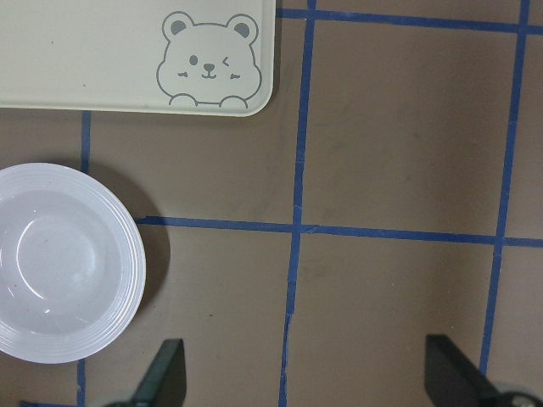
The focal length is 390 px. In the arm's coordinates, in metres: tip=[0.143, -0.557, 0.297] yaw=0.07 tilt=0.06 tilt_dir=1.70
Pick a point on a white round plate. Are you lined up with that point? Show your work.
White round plate: at (72, 254)
Spot straight below the gripper: (285, 243)
Error right in the picture: about -0.245 m
Error up in the picture: about -0.008 m
Picture right, in the arm's axes = (cos(yaw), sin(yaw)) = (cos(0.07), sin(0.07)) = (0.998, 0.070)
Picture up, in the arm's axes = (-sin(yaw), cos(yaw)) = (-0.070, 0.998)
Move = error right * picture right + error up * picture up = -0.245 * (0.998, 0.070) + (-0.008) * (-0.070, 0.998) = (-0.244, -0.025) m
Target = tip + move = (0.143, -0.557) + (-0.244, -0.025) = (-0.101, -0.582) m
Distance to move = sqrt((-0.244)^2 + (-0.025)^2) = 0.245 m
Lined up (within 0.02 m)? 0.245 >= 0.02, so no
